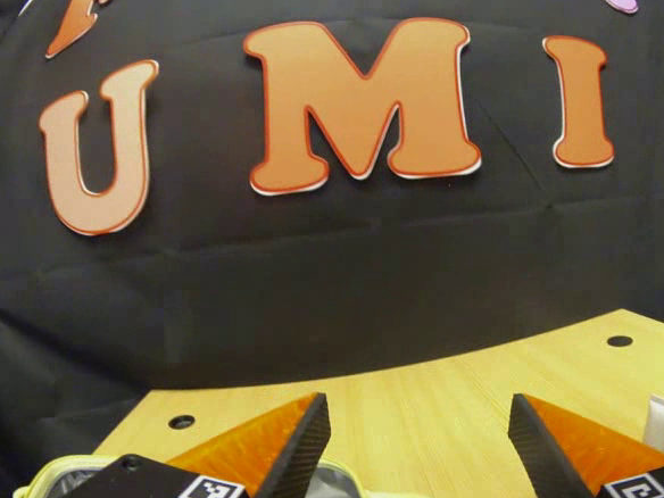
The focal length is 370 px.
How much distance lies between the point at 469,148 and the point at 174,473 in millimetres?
633

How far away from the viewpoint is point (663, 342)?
470 millimetres

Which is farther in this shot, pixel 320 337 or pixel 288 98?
pixel 320 337

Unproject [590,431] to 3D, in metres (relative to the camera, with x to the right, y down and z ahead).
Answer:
(0.081, 0.071, 0.084)

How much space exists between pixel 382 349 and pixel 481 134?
0.49 metres

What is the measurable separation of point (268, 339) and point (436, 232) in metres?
0.38

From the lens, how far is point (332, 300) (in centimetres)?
64.5

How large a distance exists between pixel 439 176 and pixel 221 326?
49.9 centimetres

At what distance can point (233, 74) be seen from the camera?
530 mm

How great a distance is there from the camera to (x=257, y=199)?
0.59m

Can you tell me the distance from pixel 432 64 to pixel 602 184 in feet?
1.52

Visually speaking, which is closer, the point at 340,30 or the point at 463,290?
the point at 340,30

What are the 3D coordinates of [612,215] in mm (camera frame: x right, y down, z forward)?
(608, -90, 625)

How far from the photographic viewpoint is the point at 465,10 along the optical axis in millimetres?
507

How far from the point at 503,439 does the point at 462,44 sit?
0.73 meters

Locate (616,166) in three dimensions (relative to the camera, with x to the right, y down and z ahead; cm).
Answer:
(59.1, -20.9, 58.1)

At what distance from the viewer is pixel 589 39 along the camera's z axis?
1.683 feet

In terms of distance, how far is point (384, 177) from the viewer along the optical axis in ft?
1.93

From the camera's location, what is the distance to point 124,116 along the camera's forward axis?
52.9 centimetres

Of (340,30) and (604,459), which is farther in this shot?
(340,30)

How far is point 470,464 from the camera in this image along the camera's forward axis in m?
0.36
